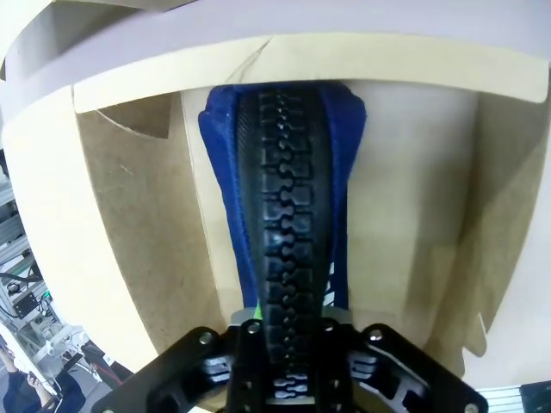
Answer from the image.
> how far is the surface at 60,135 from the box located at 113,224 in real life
5.6 centimeters
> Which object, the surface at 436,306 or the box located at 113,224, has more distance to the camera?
the surface at 436,306
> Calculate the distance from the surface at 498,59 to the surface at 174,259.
20.1 centimeters
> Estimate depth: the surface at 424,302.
19.9 centimeters
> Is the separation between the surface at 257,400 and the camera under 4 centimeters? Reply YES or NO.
NO
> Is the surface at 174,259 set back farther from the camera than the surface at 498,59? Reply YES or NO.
YES
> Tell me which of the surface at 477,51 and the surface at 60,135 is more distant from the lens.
the surface at 60,135
